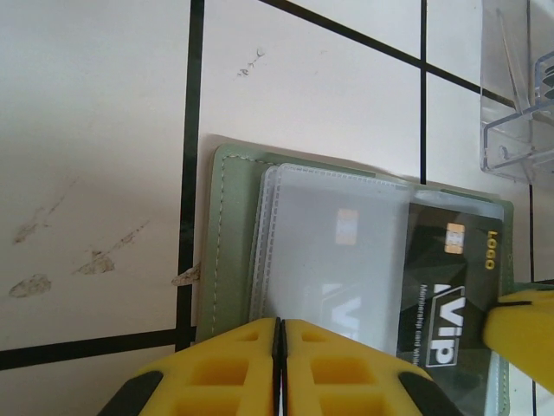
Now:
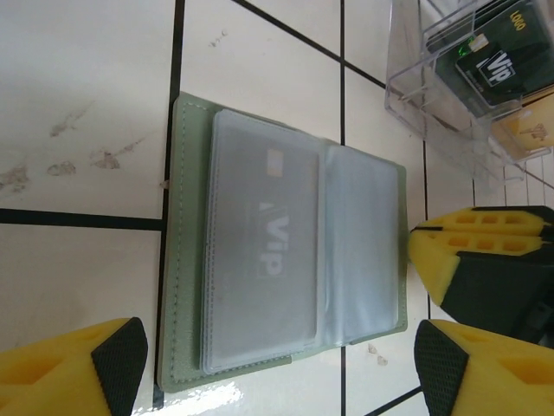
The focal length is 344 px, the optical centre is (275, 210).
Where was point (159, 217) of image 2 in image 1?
[173, 325]
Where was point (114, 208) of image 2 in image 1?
[109, 326]
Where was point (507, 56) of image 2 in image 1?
out of view
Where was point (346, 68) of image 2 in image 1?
[428, 74]
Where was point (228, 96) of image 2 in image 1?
[266, 141]
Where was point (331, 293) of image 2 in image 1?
hidden
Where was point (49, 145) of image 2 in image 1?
[12, 256]
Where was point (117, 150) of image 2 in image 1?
[110, 245]
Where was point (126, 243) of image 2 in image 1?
[128, 371]
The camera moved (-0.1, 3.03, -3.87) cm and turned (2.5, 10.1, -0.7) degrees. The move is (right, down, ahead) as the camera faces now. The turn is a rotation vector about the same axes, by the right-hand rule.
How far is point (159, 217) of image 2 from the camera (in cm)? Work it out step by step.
In image 1: (173, 325)
Lens distortion: small
With the camera's turn undone = (173, 325) rotated by (-2.5, -10.1, 0.7) degrees = (99, 349)
Shift in y = 349 − 217 = 132 px
Pixels from centre = 349 − 210 = 139 px
Depth = (focal length × move down − pixels from centre × move ahead) / shift = (344 × 3.03 − 139 × (-3.87)) / 132 = (1042.32 − (-537.93)) / 132 = 1580.25 / 132 = 12.0 cm
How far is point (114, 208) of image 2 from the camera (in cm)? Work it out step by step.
In image 1: (109, 326)
Lens distortion: small
With the camera's turn undone = (109, 326) rotated by (-2.5, -10.1, 0.7) degrees = (21, 355)
Shift in y = 355 − 208 = 147 px
Pixels from centre = 355 − 210 = 145 px
Depth = (focal length × move down − pixels from centre × move ahead) / shift = (344 × 3.03 − 145 × (-3.87)) / 147 = (1042.32 − (-561.15)) / 147 = 1603.47 / 147 = 10.9 cm
